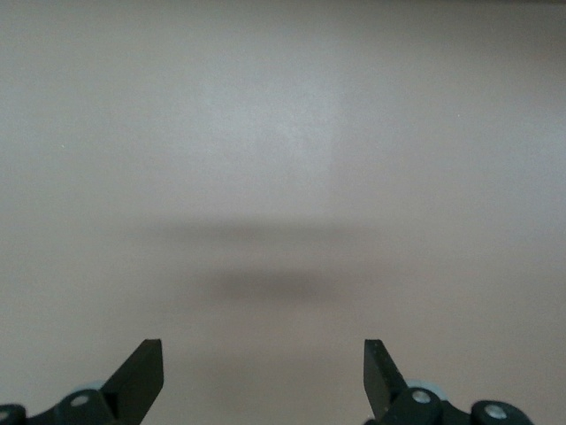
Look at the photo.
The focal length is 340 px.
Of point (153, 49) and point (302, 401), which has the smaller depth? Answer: point (153, 49)
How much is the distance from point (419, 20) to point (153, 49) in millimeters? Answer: 373
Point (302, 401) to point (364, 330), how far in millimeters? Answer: 154
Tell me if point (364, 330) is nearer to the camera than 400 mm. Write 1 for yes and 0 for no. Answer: 0
